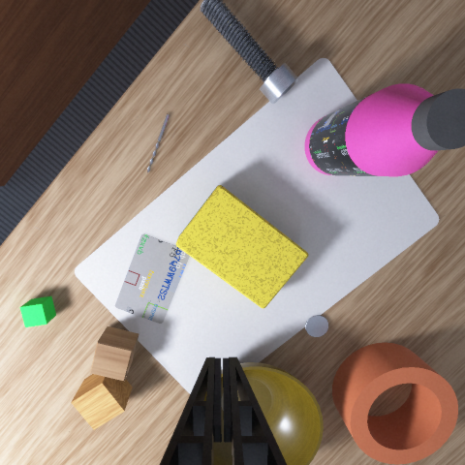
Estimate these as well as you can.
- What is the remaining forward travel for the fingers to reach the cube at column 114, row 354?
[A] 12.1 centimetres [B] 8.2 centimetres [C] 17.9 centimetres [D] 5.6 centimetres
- [C]
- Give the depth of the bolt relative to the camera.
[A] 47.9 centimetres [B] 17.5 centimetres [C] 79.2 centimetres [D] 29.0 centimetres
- [D]
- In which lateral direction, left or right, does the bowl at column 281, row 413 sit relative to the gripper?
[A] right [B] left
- [A]
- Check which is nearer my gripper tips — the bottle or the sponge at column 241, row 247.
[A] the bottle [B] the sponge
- [A]
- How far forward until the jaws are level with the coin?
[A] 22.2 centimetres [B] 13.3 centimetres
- [A]
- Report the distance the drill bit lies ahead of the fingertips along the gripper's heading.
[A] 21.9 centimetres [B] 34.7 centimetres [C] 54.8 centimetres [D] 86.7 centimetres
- [A]
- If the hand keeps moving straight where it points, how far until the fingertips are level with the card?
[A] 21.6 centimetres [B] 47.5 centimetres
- [A]
